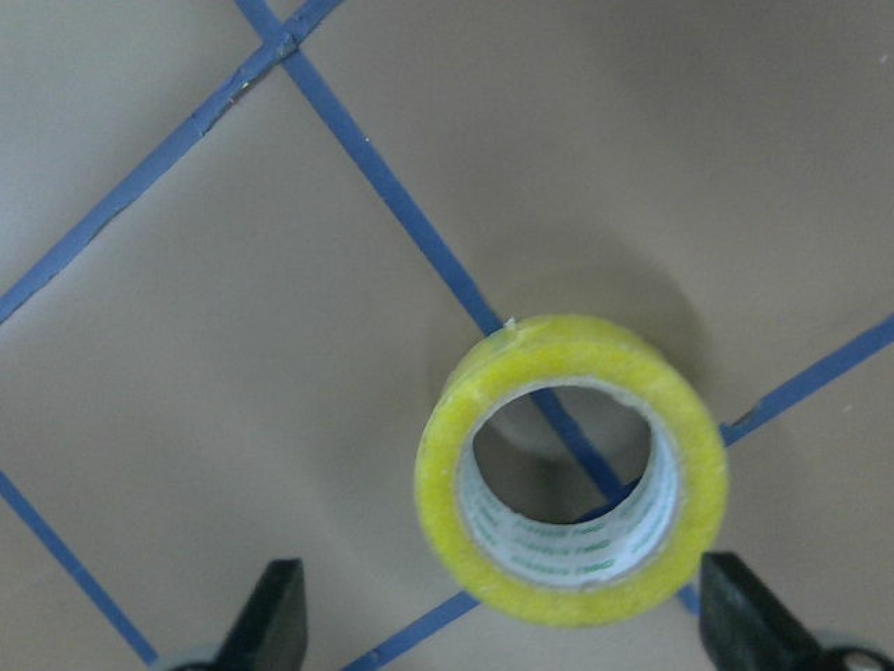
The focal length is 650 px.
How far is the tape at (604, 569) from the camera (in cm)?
23.4
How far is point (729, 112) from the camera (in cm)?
24.9
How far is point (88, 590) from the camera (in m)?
0.32
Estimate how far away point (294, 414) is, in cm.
29.3
